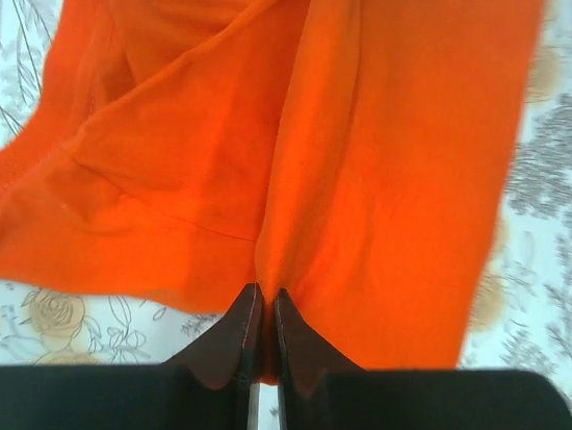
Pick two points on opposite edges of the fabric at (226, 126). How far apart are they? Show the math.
True size ≈ 25.0 cm
Opposite edges: (44, 84), (500, 191)
Apparent size = √((500 − 44)² + (191 − 84)²) = 468 px
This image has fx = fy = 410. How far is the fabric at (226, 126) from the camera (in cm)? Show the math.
Depth = focal length × true size ÷ apparent size = 410 × 25.0 ÷ 468 = 21.9 cm
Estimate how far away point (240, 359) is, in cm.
8.5
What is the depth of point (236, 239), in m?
0.214
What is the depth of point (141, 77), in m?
0.198
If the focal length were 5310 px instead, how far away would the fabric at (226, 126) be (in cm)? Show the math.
Depth = focal length × true size ÷ apparent size = 5310 × 25.0 ÷ 468 = 283.7 cm
